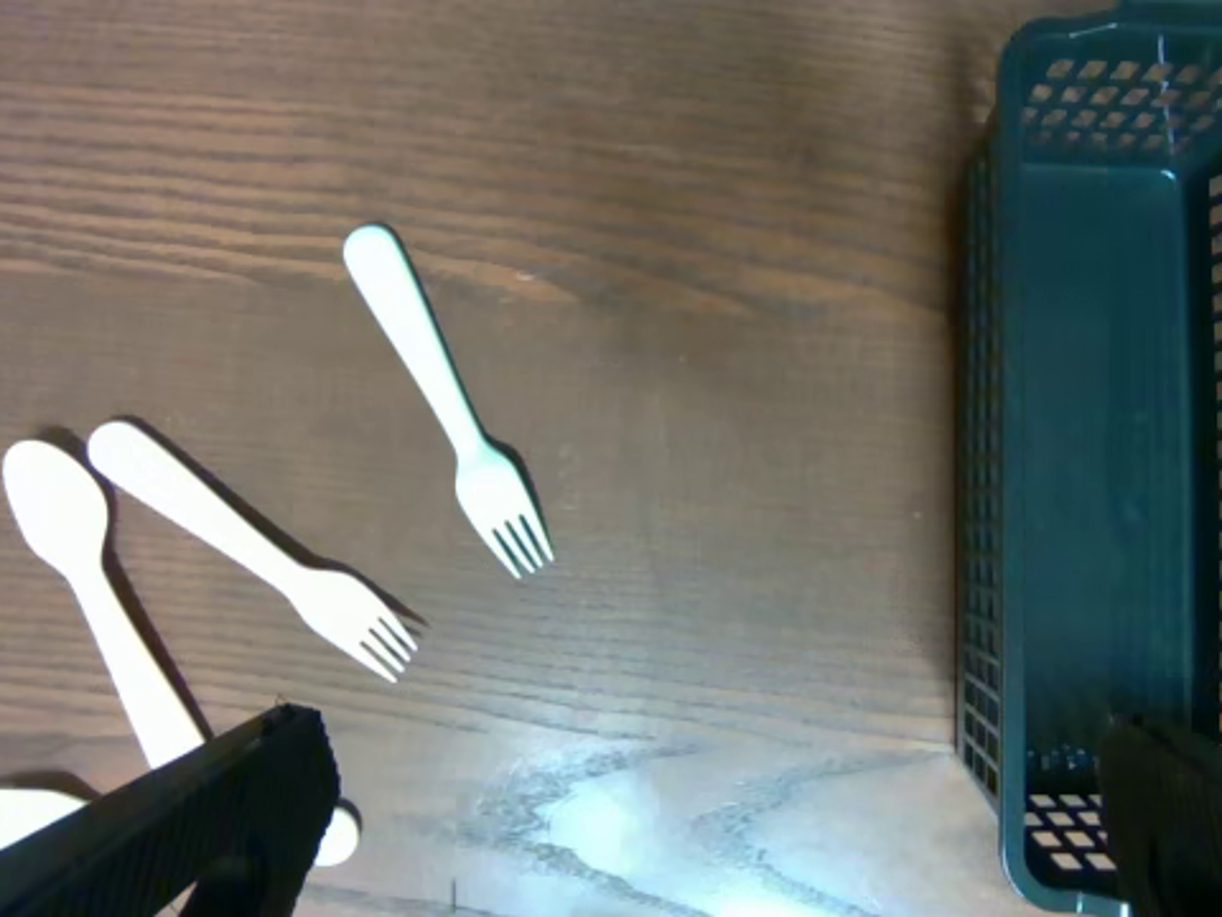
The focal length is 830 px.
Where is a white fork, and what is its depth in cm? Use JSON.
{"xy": [492, 495], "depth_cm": 33.9}
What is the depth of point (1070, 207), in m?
0.360
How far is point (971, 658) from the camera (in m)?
0.326
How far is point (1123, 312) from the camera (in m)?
0.358
